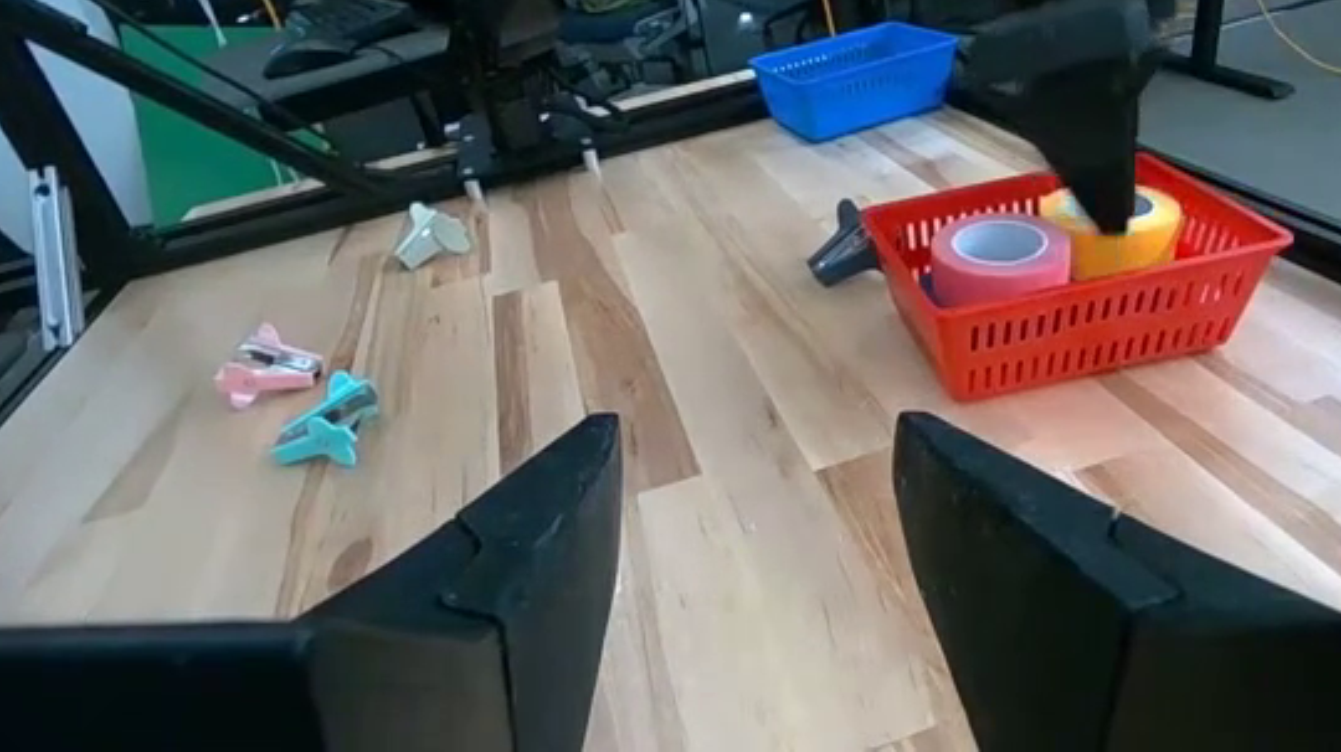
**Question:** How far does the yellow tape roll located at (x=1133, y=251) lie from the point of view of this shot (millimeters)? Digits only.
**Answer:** 357

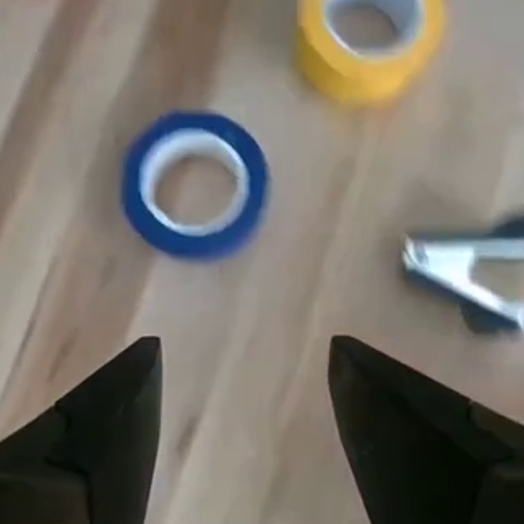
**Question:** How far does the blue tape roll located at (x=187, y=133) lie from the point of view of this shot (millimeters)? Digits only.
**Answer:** 219

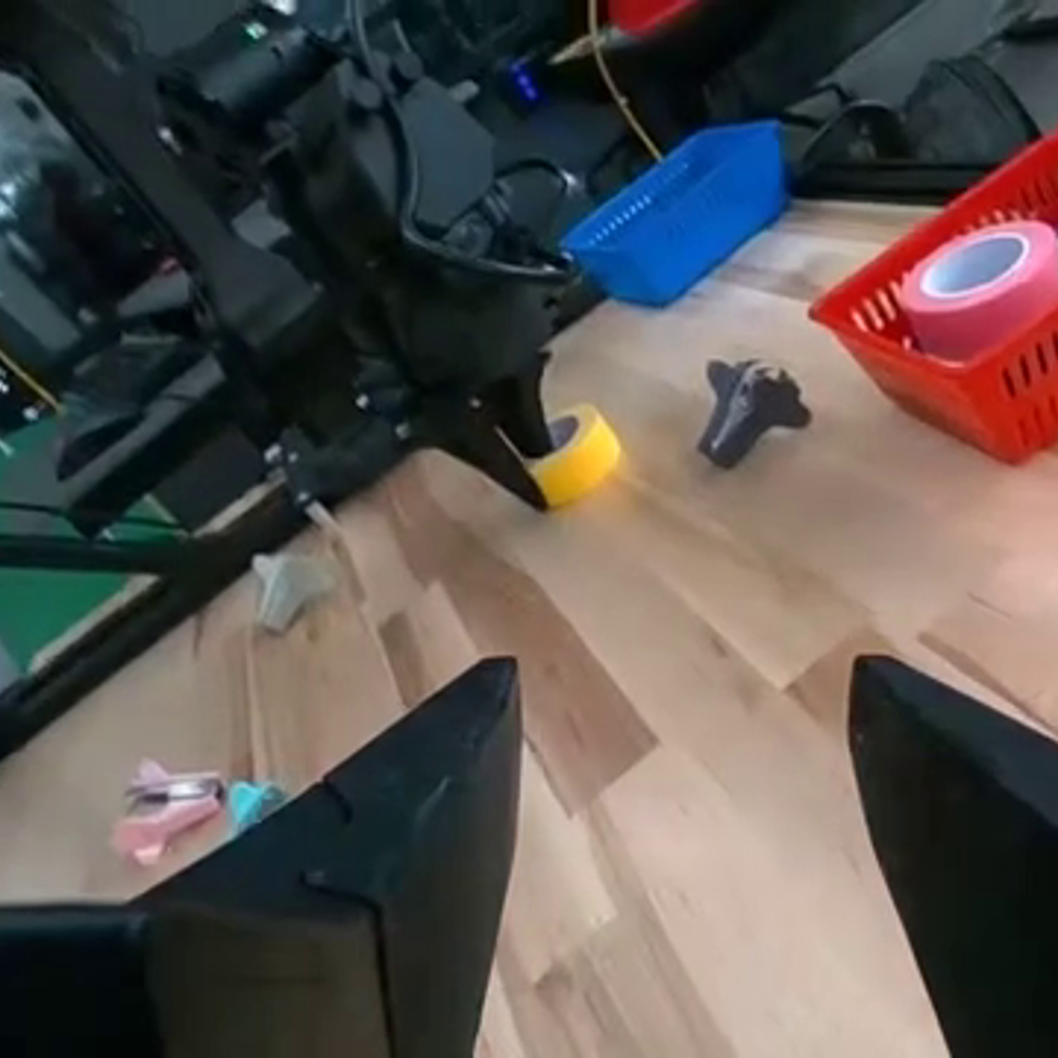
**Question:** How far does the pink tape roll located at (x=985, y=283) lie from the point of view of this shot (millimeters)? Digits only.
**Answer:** 384

